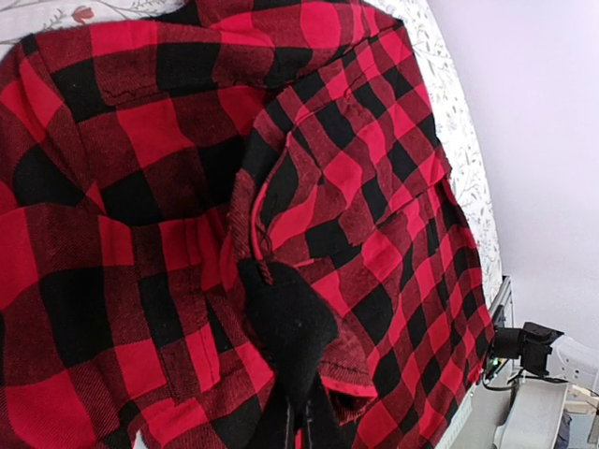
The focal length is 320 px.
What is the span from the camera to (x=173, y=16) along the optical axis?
0.540 ft

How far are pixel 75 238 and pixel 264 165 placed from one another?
115 millimetres

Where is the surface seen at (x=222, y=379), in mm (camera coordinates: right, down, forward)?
(-46, 99, 179)

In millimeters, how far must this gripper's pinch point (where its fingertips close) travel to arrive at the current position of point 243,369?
107

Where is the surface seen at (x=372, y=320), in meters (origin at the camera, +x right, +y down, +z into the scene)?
(0.064, 0.085, 0.258)

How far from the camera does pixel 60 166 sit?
5.07 inches

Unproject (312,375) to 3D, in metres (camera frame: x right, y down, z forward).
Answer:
(0.004, 0.043, 0.081)

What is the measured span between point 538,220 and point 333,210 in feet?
1.972

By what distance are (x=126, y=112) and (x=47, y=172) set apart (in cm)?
5.9

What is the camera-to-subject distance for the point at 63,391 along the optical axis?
9.4 cm

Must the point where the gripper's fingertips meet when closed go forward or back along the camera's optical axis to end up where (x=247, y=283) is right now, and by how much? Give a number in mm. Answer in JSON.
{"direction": "forward", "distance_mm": 20}

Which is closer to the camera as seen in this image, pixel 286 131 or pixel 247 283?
pixel 247 283

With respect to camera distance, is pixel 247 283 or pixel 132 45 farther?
pixel 132 45

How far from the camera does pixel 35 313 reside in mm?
99

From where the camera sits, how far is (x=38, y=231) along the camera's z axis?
0.348ft

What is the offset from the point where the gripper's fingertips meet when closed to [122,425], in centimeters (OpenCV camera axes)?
(-7.6, 3.7, 1.1)

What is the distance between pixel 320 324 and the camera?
92 millimetres

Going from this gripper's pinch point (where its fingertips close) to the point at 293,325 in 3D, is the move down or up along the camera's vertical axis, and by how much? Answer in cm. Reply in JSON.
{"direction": "up", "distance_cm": 2.0}

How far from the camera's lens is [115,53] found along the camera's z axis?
0.457ft

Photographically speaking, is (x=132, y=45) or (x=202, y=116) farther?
(x=202, y=116)

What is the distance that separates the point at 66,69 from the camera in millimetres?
125

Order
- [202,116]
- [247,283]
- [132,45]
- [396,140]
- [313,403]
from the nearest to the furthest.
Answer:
[313,403]
[247,283]
[132,45]
[202,116]
[396,140]

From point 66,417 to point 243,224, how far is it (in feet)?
0.393

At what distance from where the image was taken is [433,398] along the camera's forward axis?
33.2cm

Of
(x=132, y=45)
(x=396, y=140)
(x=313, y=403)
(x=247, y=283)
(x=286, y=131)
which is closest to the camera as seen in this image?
(x=313, y=403)

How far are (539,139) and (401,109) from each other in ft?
1.413

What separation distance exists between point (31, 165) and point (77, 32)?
0.078m
